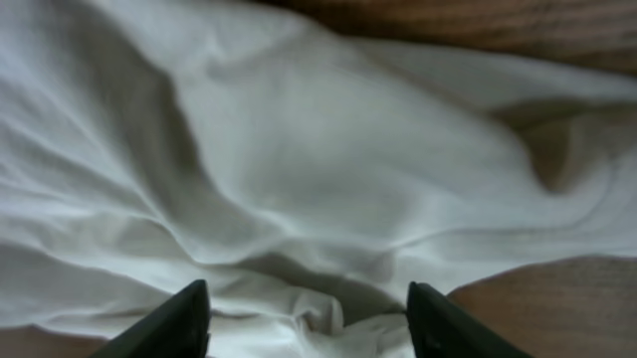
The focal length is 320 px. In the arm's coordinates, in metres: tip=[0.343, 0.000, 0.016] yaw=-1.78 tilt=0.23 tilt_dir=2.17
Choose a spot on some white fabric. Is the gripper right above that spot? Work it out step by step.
White fabric: pixel (246, 152)
Where the gripper would land: (326, 236)
Offset right in the picture ≈ -0.028 m
Offset up in the picture ≈ 0.030 m
Picture right, in the arm's axes = (cos(yaw), sin(yaw)) = (cos(-1.78), sin(-1.78)) = (-0.208, -0.978)
Picture up, in the arm's axes = (-sin(yaw), cos(yaw)) = (0.978, -0.208)
Move = offset right × picture right + offset up × picture up = -0.028 × (-0.208, -0.978) + 0.030 × (0.978, -0.208) = (0.035, 0.021) m
Target = tip + move = (0.343, 0.000) + (0.035, 0.021) = (0.378, 0.021) m
Length of the move = √(0.035² + 0.021²) = 0.041 m
Lined up (within 0.02 m)? 0.041 ≥ 0.02, so no
